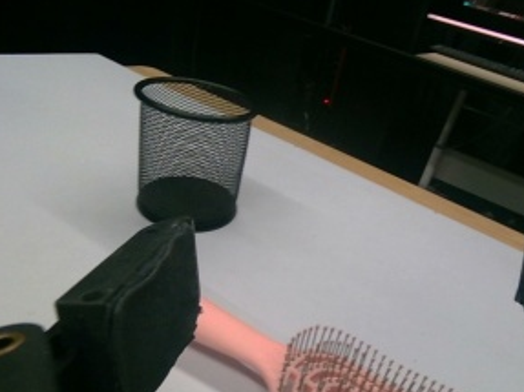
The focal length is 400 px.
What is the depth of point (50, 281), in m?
0.239
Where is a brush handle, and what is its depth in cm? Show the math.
Position in the image: (223, 334)
Edge pixels: (231, 355), (250, 324)
Size in the image = sqrt((250 - 231)^2 + (355 - 324)^2) = 36 px
Real size: about 2.0 cm
Distance = focal length * real size / size in the image = 400 * 2.0 / 36 = 22.2 cm
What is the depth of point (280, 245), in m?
0.331
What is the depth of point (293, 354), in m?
0.222
